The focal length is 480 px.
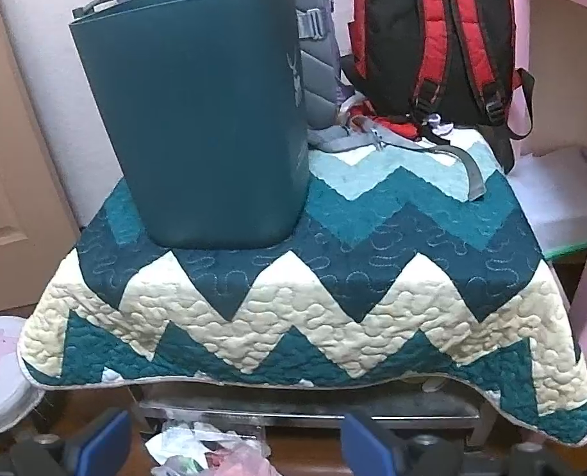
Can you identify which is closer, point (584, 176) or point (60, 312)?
point (60, 312)

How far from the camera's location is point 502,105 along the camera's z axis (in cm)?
69.2

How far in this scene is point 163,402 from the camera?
2.309 ft

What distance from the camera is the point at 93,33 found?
388 millimetres

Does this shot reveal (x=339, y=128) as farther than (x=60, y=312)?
Yes

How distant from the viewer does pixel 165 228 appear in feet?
1.761

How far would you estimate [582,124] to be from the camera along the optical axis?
0.792 meters

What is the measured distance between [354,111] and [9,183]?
68.7 centimetres

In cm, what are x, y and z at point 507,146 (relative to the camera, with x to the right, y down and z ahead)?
(34.3, -15.5, 70.5)

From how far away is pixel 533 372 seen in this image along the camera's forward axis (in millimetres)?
510

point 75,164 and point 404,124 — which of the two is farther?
point 75,164

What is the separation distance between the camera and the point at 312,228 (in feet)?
1.860

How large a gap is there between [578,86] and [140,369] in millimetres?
894

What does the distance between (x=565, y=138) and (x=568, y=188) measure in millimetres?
116

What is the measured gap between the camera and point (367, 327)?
0.518m

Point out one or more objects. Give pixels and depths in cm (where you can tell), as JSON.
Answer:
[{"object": "dark teal bin", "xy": [198, 121]}, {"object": "quilt-covered table", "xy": [300, 306], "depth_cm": 51.0}]

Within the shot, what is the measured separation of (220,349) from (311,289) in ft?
0.472

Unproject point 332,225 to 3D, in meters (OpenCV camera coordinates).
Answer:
(0.047, -0.015, 0.569)
